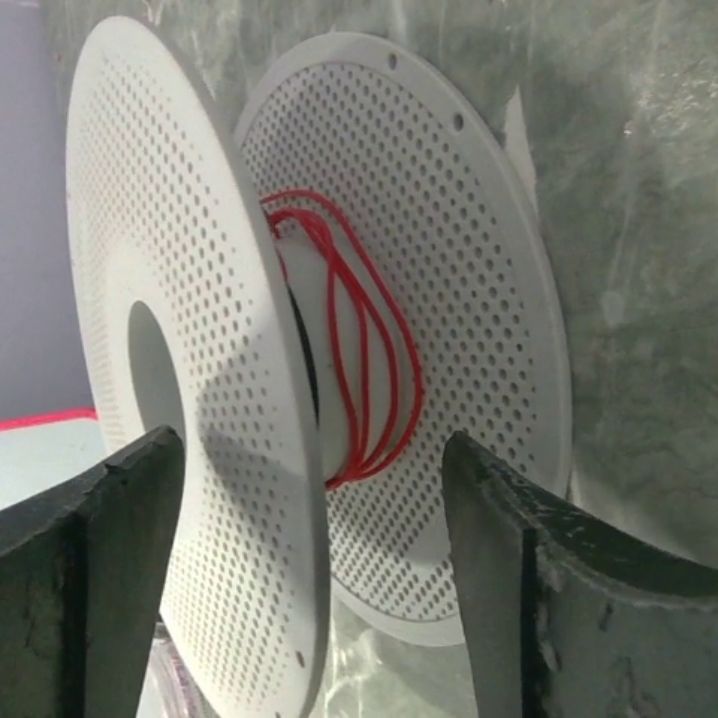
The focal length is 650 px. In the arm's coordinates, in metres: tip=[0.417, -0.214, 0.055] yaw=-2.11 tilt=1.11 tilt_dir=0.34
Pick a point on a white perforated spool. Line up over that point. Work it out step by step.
White perforated spool: at (361, 130)
Spot straight below the gripper: (312, 438)
Error right in the picture ≈ -0.045 m, ignoring height (the point only appears right of the landing spot because of the viewpoint)
Error up in the picture ≈ 0.071 m
Picture right, in the arm's axes = (cos(yaw), sin(yaw)) = (cos(-2.11), sin(-2.11)) = (-0.513, -0.858)
Picture up, in the arm's axes = (-sin(yaw), cos(yaw)) = (0.858, -0.513)
Move = error right * picture right + error up * picture up = -0.045 * (-0.513, -0.858) + 0.071 * (0.858, -0.513) = (0.084, 0.002) m
New position = tip + move = (0.417, -0.214) + (0.084, 0.002) = (0.501, -0.212) m
Length of the move = sqrt(0.084^2 + 0.002^2) = 0.084 m
Lined up already (within 0.02 m)? 0.084 >= 0.02, so no
